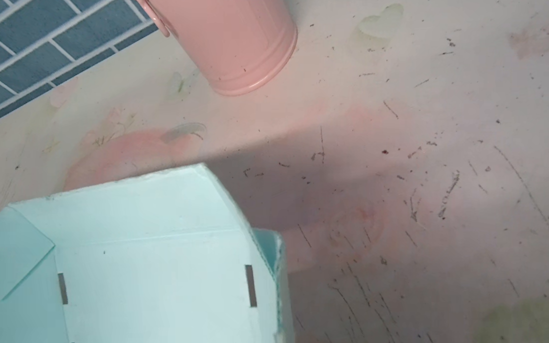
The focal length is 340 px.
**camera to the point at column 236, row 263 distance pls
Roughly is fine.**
Roughly 16 cm.

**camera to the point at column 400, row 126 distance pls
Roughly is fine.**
Roughly 22 cm.

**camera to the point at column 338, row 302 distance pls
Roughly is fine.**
Roughly 18 cm.

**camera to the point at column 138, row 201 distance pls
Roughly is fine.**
Roughly 17 cm.

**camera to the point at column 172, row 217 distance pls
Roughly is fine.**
Roughly 17 cm.

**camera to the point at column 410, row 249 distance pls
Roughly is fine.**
Roughly 18 cm.

